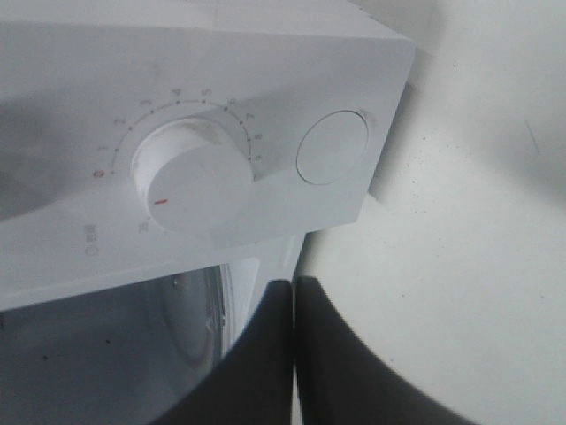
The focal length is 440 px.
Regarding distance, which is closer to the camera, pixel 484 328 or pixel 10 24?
pixel 10 24

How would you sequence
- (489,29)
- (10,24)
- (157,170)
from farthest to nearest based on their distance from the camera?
(489,29)
(157,170)
(10,24)

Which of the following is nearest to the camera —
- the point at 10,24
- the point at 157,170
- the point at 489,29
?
the point at 10,24

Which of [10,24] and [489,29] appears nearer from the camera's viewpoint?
[10,24]

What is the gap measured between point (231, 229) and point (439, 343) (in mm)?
103

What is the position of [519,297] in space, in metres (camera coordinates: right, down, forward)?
(0.084, 0.036, 0.160)

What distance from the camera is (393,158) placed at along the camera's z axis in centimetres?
21.2

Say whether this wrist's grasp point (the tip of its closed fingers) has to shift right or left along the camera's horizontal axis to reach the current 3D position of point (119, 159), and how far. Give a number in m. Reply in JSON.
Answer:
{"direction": "left", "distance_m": 0.051}

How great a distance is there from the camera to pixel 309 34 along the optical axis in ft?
0.489

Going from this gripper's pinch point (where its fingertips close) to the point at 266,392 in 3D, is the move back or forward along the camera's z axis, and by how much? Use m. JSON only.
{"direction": "back", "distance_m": 0.053}

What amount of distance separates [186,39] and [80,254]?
0.267 feet

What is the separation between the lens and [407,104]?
20.2 cm

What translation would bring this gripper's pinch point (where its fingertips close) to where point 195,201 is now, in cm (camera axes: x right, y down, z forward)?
(-2.8, -3.0, 2.2)

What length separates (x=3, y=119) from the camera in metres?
0.116

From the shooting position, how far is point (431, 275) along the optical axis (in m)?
0.195

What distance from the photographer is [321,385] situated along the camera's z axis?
0.228 ft

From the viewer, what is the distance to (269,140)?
0.159 metres

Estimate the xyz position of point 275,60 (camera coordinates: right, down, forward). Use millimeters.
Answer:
(-2, -44, 143)

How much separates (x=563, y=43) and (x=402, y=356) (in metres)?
0.147

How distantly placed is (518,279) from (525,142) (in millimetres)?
49

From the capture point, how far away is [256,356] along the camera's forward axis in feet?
0.256

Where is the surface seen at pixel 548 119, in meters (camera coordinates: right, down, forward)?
(0.087, -0.025, 0.147)

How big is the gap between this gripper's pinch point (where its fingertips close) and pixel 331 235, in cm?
13.9

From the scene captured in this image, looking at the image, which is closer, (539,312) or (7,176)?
(7,176)

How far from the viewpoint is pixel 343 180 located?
0.190 meters
